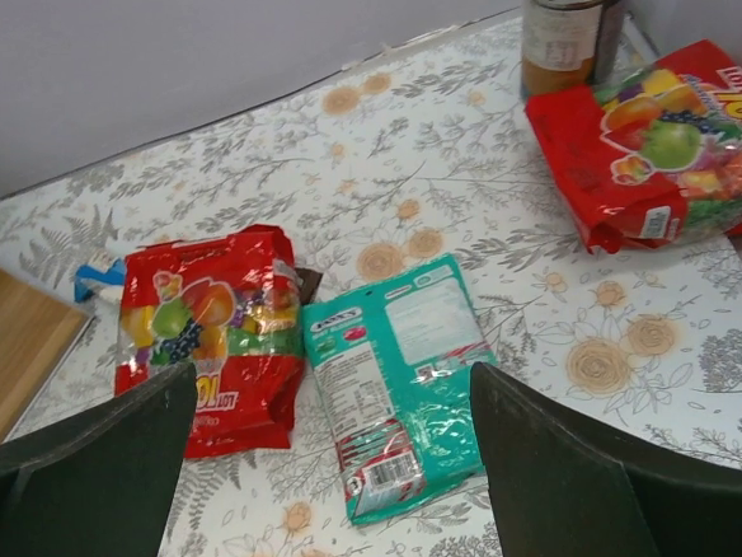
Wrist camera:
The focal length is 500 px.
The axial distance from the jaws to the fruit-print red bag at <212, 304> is 16 centimetres.
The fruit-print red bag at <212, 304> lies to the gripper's left.
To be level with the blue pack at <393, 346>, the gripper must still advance 13 centimetres.
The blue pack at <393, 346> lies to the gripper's right.
